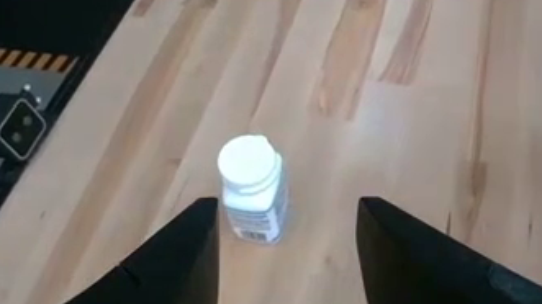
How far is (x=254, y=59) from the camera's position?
523mm

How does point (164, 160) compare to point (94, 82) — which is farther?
point (94, 82)

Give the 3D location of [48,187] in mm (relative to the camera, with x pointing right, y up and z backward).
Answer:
(-198, -31, -467)

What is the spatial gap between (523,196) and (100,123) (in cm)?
36.7

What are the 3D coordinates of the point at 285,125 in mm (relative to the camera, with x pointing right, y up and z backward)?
(12, 24, -474)

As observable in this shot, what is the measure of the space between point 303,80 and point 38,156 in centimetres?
25.6

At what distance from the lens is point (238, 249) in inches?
16.24

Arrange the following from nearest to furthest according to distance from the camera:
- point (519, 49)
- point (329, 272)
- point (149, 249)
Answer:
point (149, 249) → point (329, 272) → point (519, 49)

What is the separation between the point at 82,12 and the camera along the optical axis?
203.6 centimetres

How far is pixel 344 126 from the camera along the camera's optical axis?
46.5 cm

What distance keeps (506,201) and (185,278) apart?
386mm

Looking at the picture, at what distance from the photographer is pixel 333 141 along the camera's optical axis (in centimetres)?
45.8

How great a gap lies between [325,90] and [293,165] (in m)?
0.085

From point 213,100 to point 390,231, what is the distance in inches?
16.57

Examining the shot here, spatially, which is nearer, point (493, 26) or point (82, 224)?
point (82, 224)

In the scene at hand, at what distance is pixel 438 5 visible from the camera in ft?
1.752

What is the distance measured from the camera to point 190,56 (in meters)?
0.538

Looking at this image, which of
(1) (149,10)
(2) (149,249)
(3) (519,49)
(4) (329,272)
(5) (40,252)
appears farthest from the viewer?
(1) (149,10)

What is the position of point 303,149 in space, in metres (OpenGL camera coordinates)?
(0.027, 0.002, -0.457)

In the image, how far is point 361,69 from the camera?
499 millimetres

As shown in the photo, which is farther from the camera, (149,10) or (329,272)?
(149,10)

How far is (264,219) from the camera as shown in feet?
1.235

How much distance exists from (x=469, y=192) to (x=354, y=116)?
11.3cm
